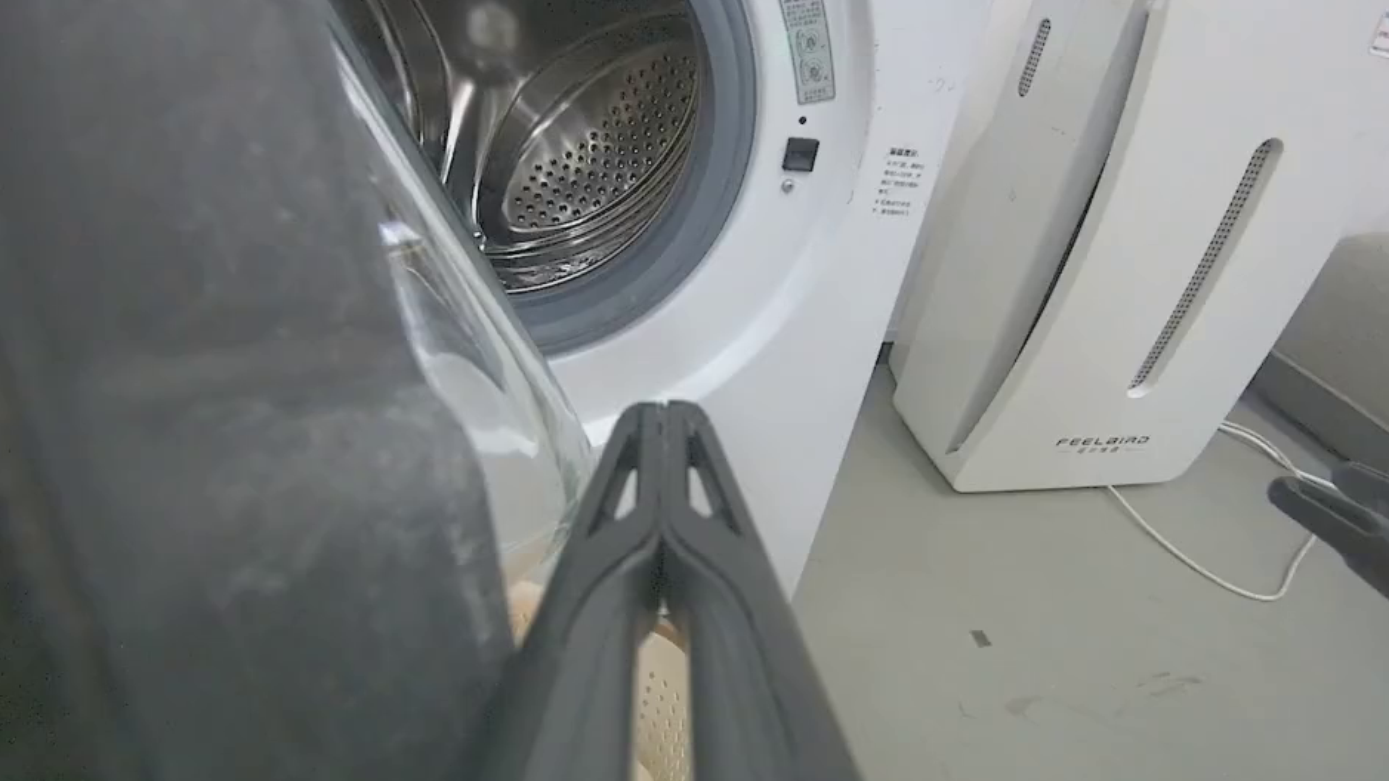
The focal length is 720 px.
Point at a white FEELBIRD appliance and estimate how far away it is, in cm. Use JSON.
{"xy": [1116, 238], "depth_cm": 73.3}
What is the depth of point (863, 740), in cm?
65.5
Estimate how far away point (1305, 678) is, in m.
0.77
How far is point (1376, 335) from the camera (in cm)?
112.2
